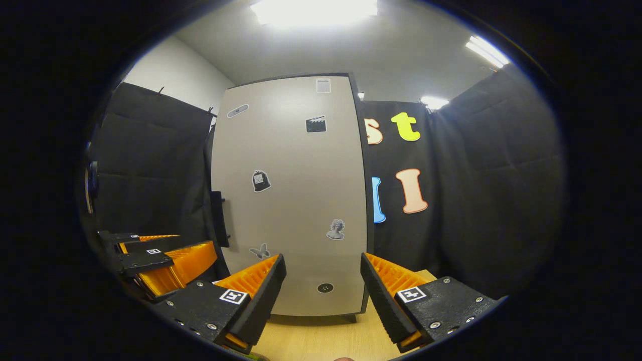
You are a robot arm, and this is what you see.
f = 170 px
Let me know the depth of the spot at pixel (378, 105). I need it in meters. Around 1.014 m
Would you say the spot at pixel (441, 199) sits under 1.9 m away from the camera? Yes
